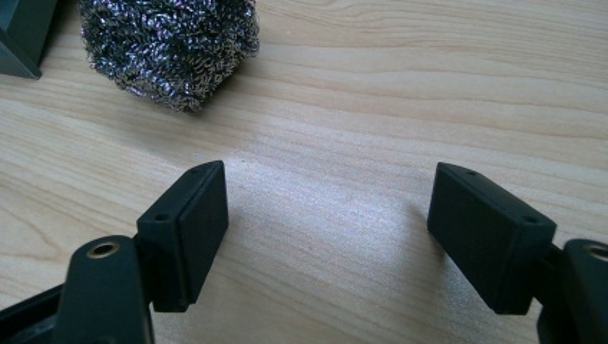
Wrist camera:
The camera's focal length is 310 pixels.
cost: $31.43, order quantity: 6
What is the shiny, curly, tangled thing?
It is a metal scouring scrubber, like a ball of steel wool.
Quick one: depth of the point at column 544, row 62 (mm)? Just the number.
142
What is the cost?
$31.43
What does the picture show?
An open black gripper above a light wood-grain surface, with a metallic scrubber toward the top left.
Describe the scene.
Two black gripper fingers reach in from the lower left and lower right over a light wood-grain surface. A shiny, dark metallic scrubber sits near the top left, beside part of a dark object at the corner. The space between the fingers is empty.
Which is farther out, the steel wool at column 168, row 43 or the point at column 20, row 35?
point at column 20, row 35
